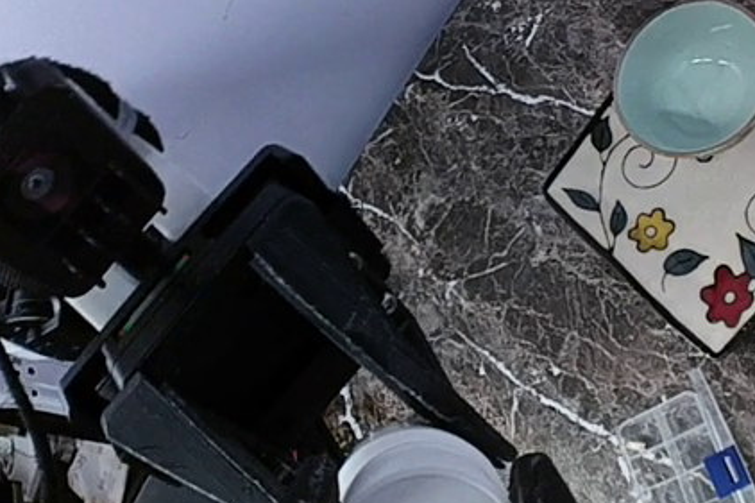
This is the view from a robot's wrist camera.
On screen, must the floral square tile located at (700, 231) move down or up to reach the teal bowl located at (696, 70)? up
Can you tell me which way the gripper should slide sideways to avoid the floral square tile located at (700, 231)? left
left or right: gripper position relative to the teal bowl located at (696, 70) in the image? left
